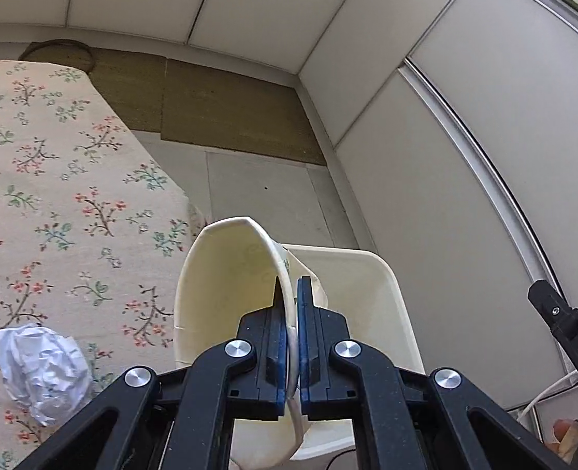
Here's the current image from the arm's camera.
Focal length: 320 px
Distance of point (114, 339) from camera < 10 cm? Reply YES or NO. NO
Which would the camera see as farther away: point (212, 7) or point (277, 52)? point (277, 52)
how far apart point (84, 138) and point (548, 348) approximately 71.0 cm
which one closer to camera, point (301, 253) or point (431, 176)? point (301, 253)
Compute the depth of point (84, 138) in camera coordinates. approximately 30.9 cm
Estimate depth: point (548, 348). approximately 35.3 cm
